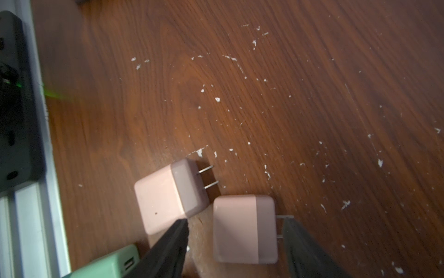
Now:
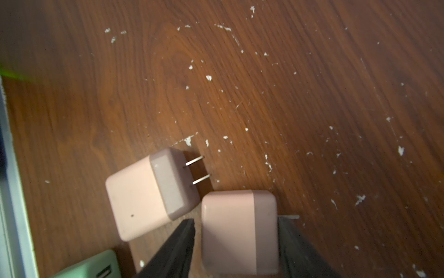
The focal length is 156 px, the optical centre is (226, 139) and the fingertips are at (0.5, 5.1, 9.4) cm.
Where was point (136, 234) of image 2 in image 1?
[158, 229]
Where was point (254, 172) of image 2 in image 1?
[255, 179]
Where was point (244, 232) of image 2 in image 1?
[248, 228]
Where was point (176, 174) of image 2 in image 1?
[192, 180]
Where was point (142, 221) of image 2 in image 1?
[163, 218]
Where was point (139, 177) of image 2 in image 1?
[162, 182]
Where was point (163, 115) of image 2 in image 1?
[178, 130]
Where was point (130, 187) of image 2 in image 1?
[154, 190]
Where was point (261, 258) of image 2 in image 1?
[262, 250]
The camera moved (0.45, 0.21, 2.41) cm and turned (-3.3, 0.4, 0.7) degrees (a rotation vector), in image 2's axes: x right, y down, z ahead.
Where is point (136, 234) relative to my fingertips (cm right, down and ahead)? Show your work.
Same point in image 1: (158, 229)
Lens distortion: small
Without the rotation = (158, 229) rotated by (3.3, -0.4, -0.7) degrees = (160, 218)
Shift in x = 160 - 136 = 24 px
Pixels from centre = 160 - 226 = -66 px
Depth = (focal length · move right - pixels from centre · move ahead) / shift = (156 · 0.45 - (-66) · 2.41) / 24 = (70.2 - (-159.06)) / 24 = 229.26 / 24 = 9.6 cm
Right of the camera ≈ -5.6 cm
Down from the camera ≈ 5.4 cm
From the fingertips = (right, down, depth) - fingertips = (-5.6, 5.4, 9.6) - (0.5, 5.1, 9.4) = (-6.1, 0.3, 0.2) cm
Between the fingers? no
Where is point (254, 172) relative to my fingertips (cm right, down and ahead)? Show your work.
Same point in image 1: (255, 179)
Lens distortion: small
Without the rotation = (255, 179) rotated by (3.3, -0.4, -0.7) degrees = (254, 169)
Shift in y = 169 - 172 = -3 px, too small to triangulate
Estimated depth ≈ 12.3 cm
Right of the camera ≈ 2.3 cm
Down from the camera ≈ 2.4 cm
From the fingertips = (right, down, depth) - fingertips = (2.3, 2.4, 12.3) - (0.5, 5.1, 9.4) = (1.8, -2.7, 2.9) cm
Between the fingers? no
